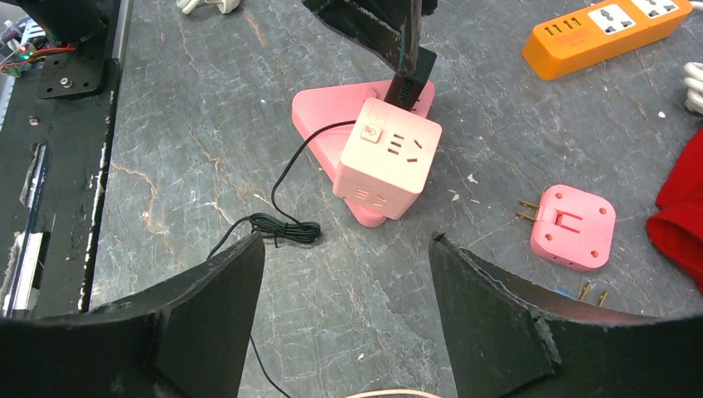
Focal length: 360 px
Suppose the arm on whichever side of the frame is closer handles the orange power strip. Is that the left-side arm?
Answer:
no
If a strip of tape covers one side edge of the picture far enough to hide the orange power strip but not the pink socket block seen at column 386, row 157, which edge is it on: left or right?
Answer:
right
Would the red cloth seen at column 675, row 225 get closer to the centre if the camera's view shifted right?
Answer:
yes
If someone viewed this photo upside down, would the pink socket block seen at column 386, row 157 look lower than the orange power strip to them?
Answer:
no
If the image were displayed upside down on a monitor, which of the pink socket block seen at column 386, row 157 or the orange power strip would a viewer see further down the screen?
Answer:
the orange power strip
If the pink socket block seen at column 386, row 157 were put where the orange power strip is and the orange power strip where the pink socket block seen at column 386, row 157 is, would the orange power strip be moving toward the camera?
Answer:
yes
